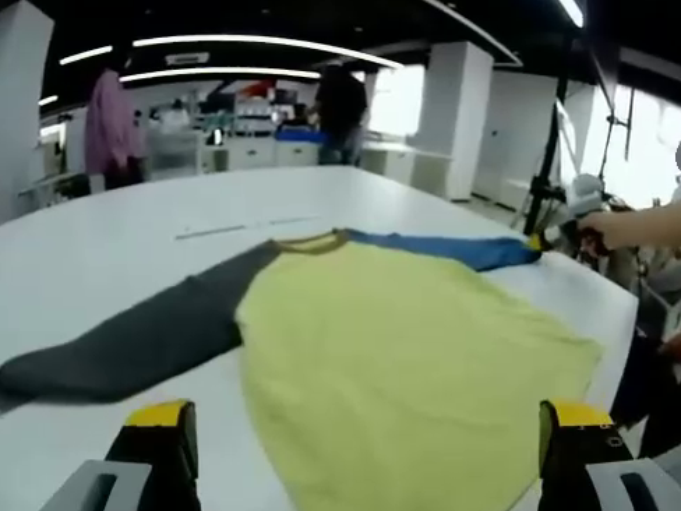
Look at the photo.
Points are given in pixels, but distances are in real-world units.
The segment joining point (x=551, y=409) and point (x=493, y=122) has a length of 540 centimetres.
The distance of point (x=246, y=129) from point (x=444, y=134) is about 366 centimetres.
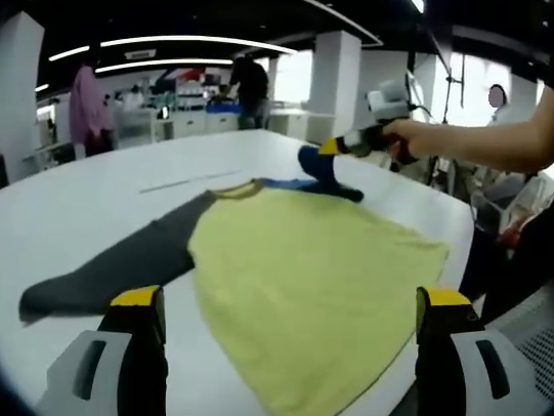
The segment joining point (x=312, y=91) and point (x=209, y=313) has a length of 486 centimetres.
The distance of point (x=307, y=48) from point (x=371, y=244) is about 578 centimetres.
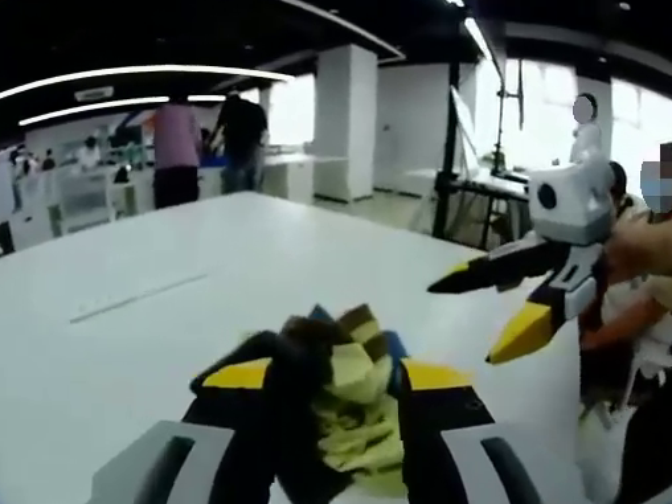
The segment joining the crumpled garment seen at (x=345, y=396) and the thin pale strip seen at (x=139, y=298) has a length of 37 centimetres.
The distance of point (x=529, y=375) from point (x=359, y=388) is about 22 centimetres.
